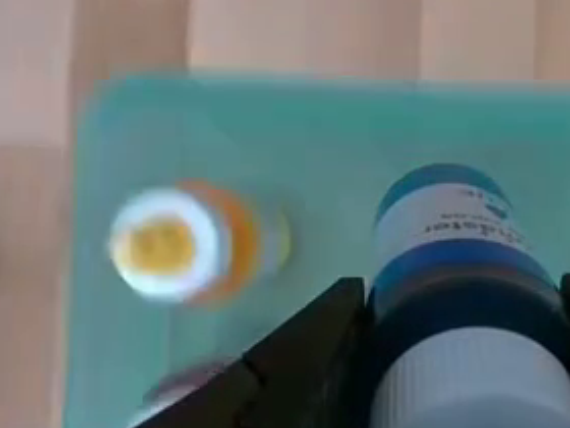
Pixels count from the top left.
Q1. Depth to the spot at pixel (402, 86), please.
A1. 261 millimeters

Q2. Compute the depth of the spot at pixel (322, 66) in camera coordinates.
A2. 266 millimeters

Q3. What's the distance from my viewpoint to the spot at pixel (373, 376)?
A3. 84 millimeters

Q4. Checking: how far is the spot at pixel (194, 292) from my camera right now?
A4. 177 millimeters

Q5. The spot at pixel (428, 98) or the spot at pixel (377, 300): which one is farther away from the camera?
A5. the spot at pixel (428, 98)

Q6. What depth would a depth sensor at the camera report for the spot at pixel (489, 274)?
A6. 84 millimeters

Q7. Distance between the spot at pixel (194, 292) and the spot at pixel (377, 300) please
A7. 92 millimeters

